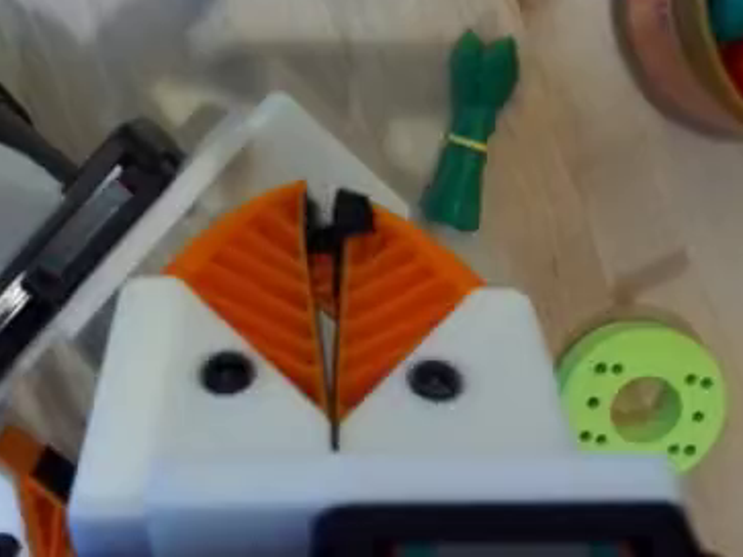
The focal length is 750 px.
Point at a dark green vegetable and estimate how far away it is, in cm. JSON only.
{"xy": [473, 127], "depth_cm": 36.2}
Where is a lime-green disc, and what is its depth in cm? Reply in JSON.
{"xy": [641, 400], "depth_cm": 40.9}
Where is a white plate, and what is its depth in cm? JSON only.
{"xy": [265, 146], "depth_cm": 20.5}
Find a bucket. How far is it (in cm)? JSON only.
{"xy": [658, 5], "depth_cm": 31.8}
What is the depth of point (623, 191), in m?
0.393
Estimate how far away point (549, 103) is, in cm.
38.5
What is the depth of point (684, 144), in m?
0.390
